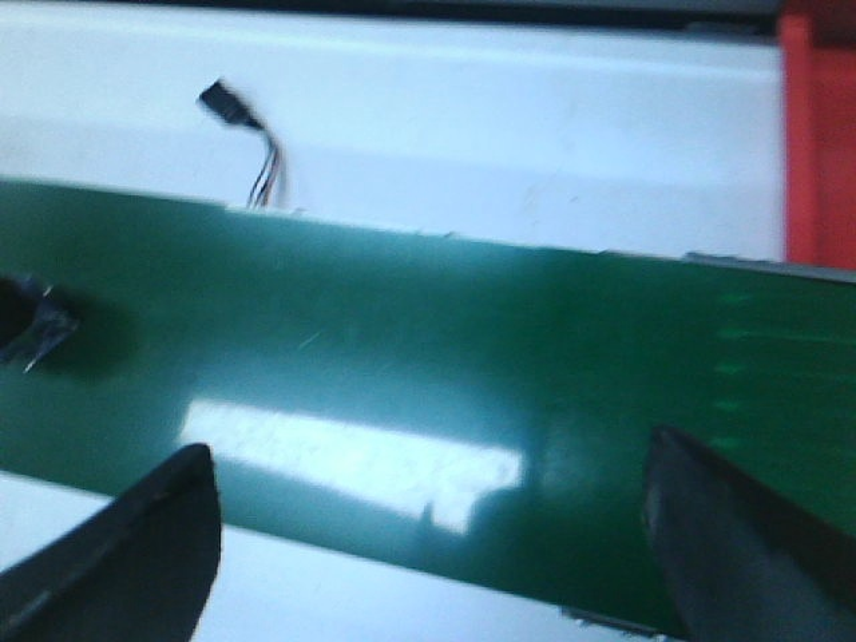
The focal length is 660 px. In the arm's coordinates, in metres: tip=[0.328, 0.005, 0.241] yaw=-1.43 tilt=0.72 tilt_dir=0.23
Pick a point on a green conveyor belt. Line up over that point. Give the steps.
Green conveyor belt: pixel (432, 404)
Spot straight below the gripper: (472, 523)
Error right in the image: about -0.014 m
Error up in the image: about 0.048 m
Image right, in the arm's axes = (cos(yaw), sin(yaw)) = (cos(-1.43), sin(-1.43)) = (0.140, -0.990)
Image up, in the arm's axes = (-sin(yaw), cos(yaw)) = (0.990, 0.140)
Move = error right * image right + error up * image up = -0.014 * (0.140, -0.990) + 0.048 * (0.990, 0.140) = (0.046, 0.021) m
Target = tip + move = (0.328, 0.005) + (0.046, 0.021) = (0.374, 0.026) m
Distance to move = sqrt(0.046^2 + 0.021^2) = 0.051 m
Lined up already (within 0.02 m)? 0.051 >= 0.02, so no
